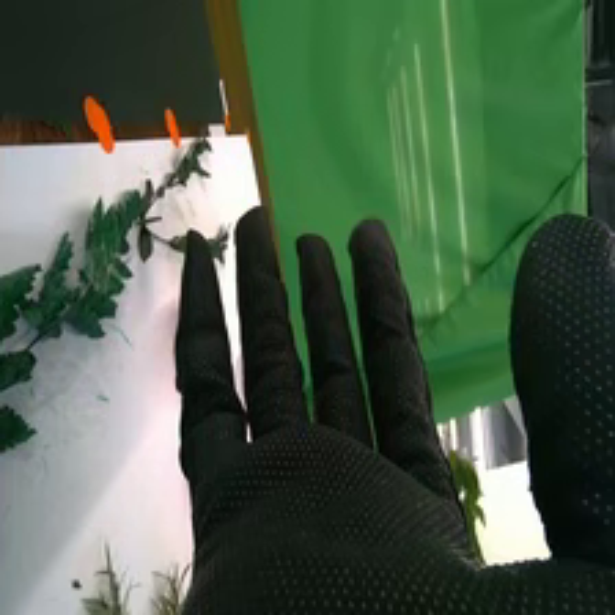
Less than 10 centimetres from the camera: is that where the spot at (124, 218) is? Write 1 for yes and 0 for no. 0
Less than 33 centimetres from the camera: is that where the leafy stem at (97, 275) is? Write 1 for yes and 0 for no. 1
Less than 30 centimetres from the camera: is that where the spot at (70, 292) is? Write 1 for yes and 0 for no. 1
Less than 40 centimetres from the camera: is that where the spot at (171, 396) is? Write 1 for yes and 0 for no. 1
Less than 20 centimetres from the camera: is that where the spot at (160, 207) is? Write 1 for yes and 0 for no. 0
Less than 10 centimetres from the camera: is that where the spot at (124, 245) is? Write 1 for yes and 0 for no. 0
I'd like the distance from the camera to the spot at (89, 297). I'd estimate 18.6 centimetres.
